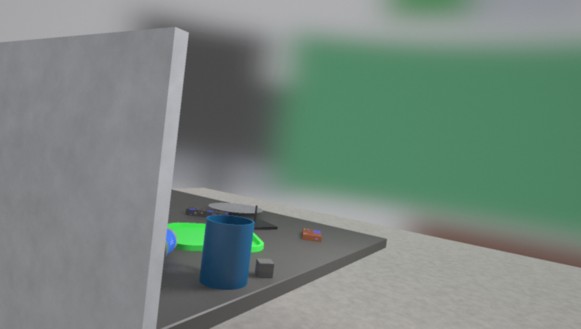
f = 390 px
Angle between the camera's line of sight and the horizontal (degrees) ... 2 degrees
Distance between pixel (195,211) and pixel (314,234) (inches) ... 15 inches
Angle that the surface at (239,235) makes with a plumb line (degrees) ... 0 degrees
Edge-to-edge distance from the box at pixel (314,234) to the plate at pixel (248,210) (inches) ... 8 inches
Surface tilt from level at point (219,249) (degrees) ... 90 degrees
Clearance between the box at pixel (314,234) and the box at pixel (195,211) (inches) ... 9 inches
